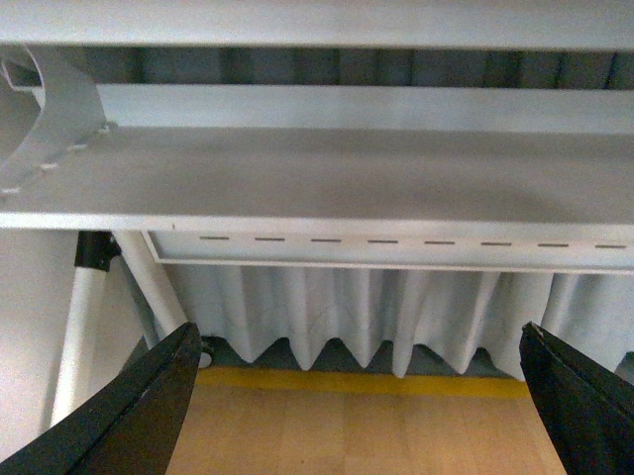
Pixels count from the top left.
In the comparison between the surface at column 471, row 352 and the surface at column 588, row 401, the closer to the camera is the surface at column 588, row 401.
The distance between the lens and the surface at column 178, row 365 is 85 mm.
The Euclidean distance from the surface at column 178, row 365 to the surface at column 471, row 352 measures 788 mm.
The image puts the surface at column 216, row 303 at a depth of 858 mm.
